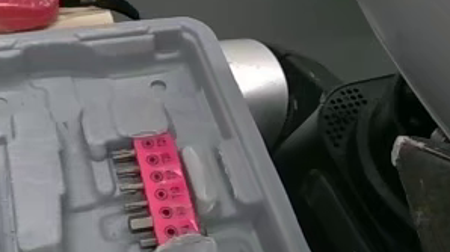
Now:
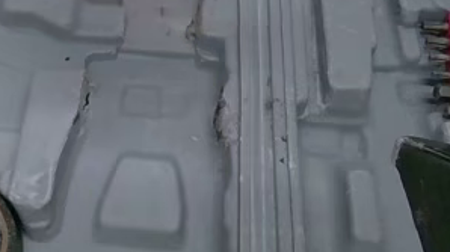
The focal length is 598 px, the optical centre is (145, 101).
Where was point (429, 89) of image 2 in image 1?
[126, 221]
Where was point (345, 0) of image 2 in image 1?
[31, 150]
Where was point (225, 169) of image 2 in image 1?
out of view
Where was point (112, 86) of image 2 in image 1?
out of view
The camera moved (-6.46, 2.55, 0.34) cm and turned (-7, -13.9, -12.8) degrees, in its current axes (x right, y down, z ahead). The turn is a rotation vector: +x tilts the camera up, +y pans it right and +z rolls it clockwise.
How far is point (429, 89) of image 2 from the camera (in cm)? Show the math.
Same point in image 1: (126, 221)
Lens distortion: small
Corrected for the turn = (126, 221) rotated by (7, 13.9, 12.8) degrees = (253, 157)
Disparity in x = 253 - 429 = -176 px
Pixels from centre = 253 - 145 = 108 px
Depth = (focal length × move right - pixels from centre × move ahead) / disparity = (598 × (-6.46) - 108 × 0.34) / (-176) = (-3863.08 - 36.72) / (-176) = -3899.8 / (-176) = 22.2 cm
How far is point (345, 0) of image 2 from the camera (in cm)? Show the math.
Same point in image 1: (31, 150)
Lens distortion: small
Corrected for the turn = (31, 150) rotated by (7, 13.9, 12.8) degrees = (177, 67)
Disparity in x = 177 - 345 = -168 px
Pixels from centre = 177 - 145 = 32 px
Depth = (focal length × move right - pixels from centre × move ahead) / disparity = (598 × (-6.46) - 32 × 0.34) / (-168) = (-3863.08 - 10.88) / (-168) = -3873.96 / (-168) = 23.1 cm
